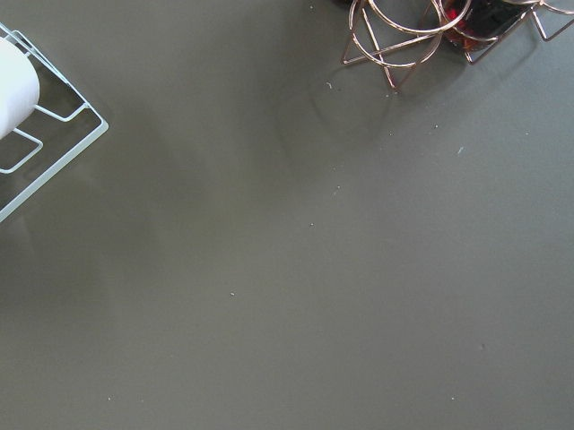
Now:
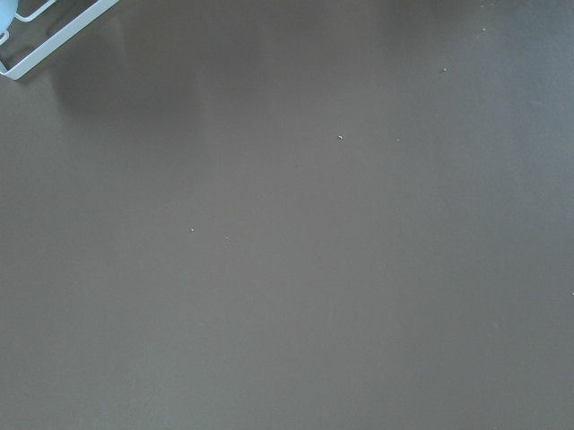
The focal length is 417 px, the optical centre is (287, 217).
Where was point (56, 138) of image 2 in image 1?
out of view
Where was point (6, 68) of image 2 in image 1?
out of view
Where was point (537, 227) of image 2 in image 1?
[409, 344]
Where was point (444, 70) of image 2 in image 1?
[311, 223]
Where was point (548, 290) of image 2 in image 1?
[427, 397]
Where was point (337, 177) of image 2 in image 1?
[234, 326]
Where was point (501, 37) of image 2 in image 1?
[354, 190]
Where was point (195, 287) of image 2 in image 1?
out of view
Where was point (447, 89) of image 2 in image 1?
[317, 238]
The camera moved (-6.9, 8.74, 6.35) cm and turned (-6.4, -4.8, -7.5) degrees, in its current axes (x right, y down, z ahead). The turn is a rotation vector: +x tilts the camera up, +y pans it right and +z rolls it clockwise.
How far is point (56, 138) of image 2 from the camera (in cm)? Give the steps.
Same point in image 1: out of view, so can't triangulate
Depth ≈ 35.5 cm
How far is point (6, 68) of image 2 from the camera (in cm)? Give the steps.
Same point in image 1: out of view, so can't triangulate
Depth ≈ 35.3 cm
